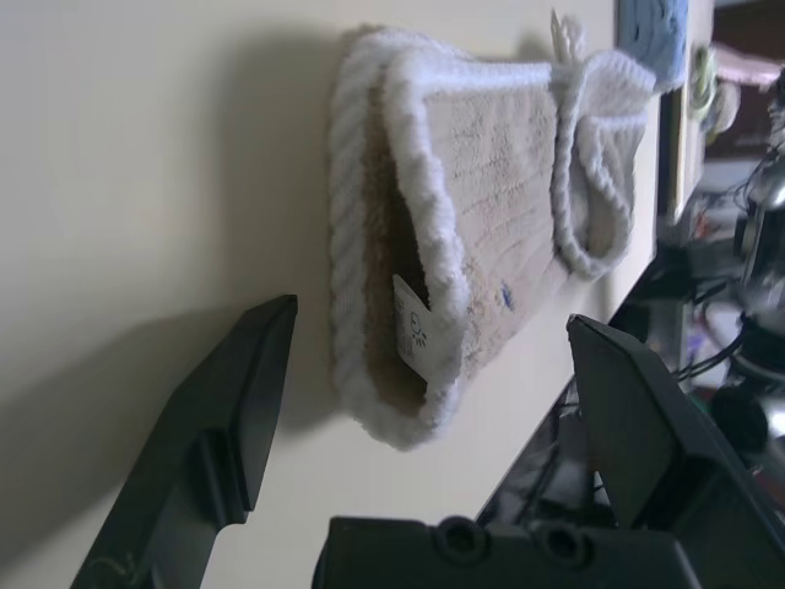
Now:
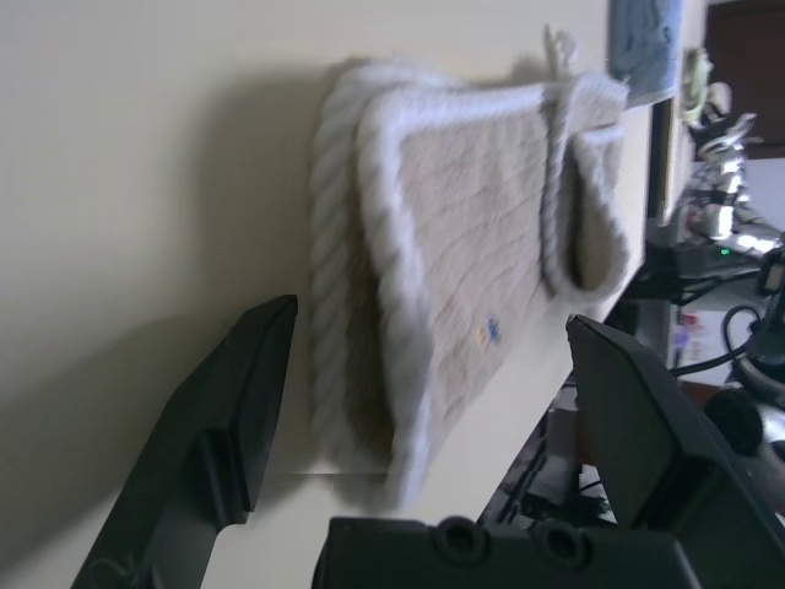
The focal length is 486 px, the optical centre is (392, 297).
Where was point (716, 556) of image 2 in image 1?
on the gripper
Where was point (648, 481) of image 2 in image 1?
on the gripper
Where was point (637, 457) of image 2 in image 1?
on the gripper
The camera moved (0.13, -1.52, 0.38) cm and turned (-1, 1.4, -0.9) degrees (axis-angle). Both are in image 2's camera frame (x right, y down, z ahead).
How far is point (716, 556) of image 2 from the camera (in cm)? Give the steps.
In image 1: it moves with the camera, so can't triangulate
Depth ≈ 7.4 cm
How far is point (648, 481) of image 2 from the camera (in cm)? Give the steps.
In image 1: it moves with the camera, so can't triangulate
Depth ≈ 8.5 cm
